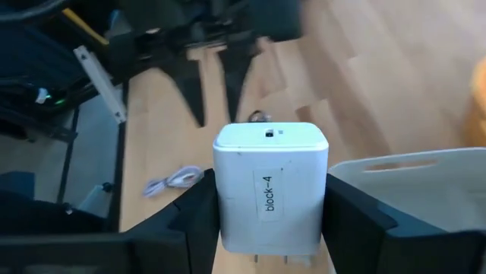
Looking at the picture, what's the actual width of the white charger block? around 3.7 cm
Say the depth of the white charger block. around 8.1 cm
